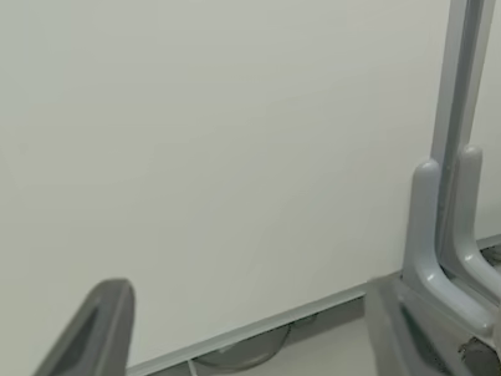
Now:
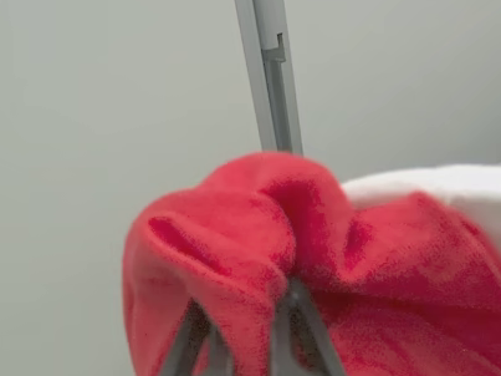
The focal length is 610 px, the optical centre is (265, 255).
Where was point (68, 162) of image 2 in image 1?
[262, 2]
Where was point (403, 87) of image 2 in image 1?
out of view
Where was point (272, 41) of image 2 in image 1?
out of view
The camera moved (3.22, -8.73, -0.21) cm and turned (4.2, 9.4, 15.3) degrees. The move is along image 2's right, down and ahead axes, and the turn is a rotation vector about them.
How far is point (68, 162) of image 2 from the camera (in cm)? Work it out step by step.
In image 1: (262, 2)
Lens distortion: small
Without the rotation = (262, 2) rotated by (-4.2, -9.4, -15.3) degrees = (102, 70)
Disparity in y = 70 - 162 = -92 px
Pixels from centre = 70 - 255 = -185 px
Depth = (focal length · move down - pixels from centre · move ahead) / disparity = (610 · (-8.73) - (-185) · (-0.21)) / (-92) = (-5325.3 - 38.85) / (-92) = -5364.15 / (-92) = 58.3 cm
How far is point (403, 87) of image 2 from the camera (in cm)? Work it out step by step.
In image 1: out of view, so can't triangulate
Depth by eye ≈ 91.0 cm
